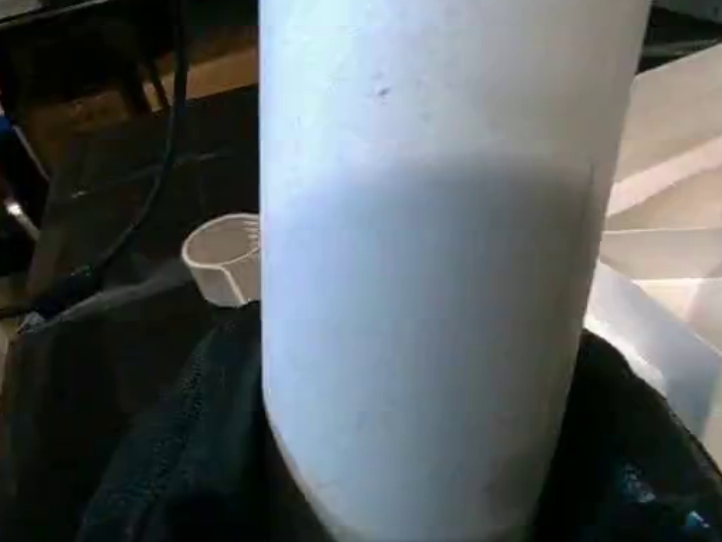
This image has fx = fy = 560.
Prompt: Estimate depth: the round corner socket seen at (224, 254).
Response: 36.2 cm

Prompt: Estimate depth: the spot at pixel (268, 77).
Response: 6.3 cm

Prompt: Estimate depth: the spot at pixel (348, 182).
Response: 5.8 cm

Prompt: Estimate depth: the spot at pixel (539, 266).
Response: 6.1 cm

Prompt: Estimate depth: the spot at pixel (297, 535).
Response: 7.5 cm

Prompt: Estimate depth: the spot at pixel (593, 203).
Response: 6.2 cm

